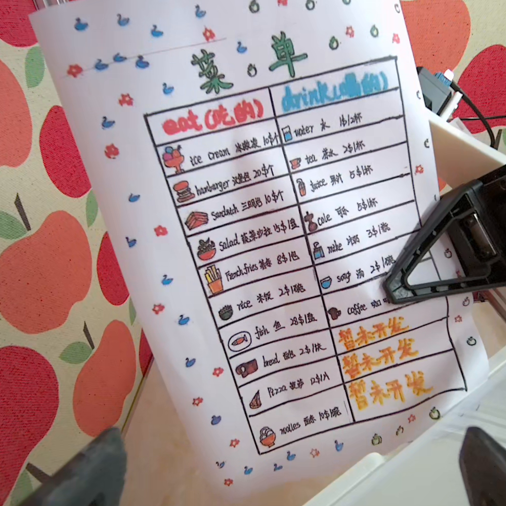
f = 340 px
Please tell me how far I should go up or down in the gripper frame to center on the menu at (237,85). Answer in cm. up: 8
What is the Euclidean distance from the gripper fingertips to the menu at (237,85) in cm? 15
